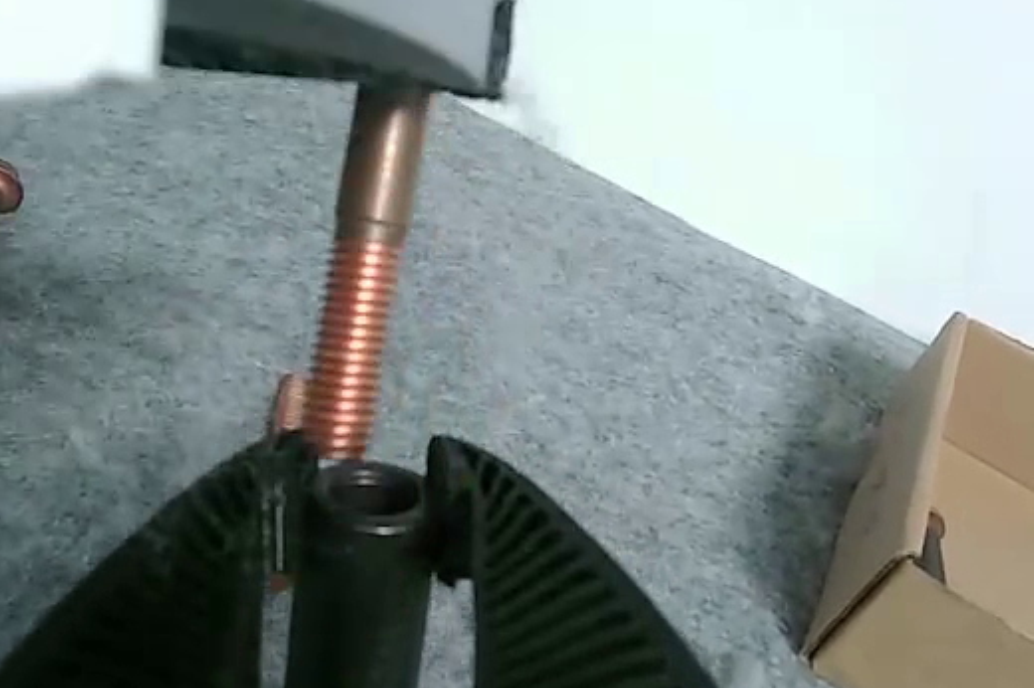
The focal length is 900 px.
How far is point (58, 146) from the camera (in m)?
0.350
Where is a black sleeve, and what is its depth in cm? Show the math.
Location: (356, 603)
Edge pixels: (291, 605), (425, 618)
Apparent span = √((425 - 291)² + (618 - 605)²) = 135 px
Real span ≈ 1.7 cm
Depth = focal length · real span / apparent span = 900 · 1.7 / 135 = 11.3 cm
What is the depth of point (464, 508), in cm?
10.7
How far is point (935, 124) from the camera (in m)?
0.381
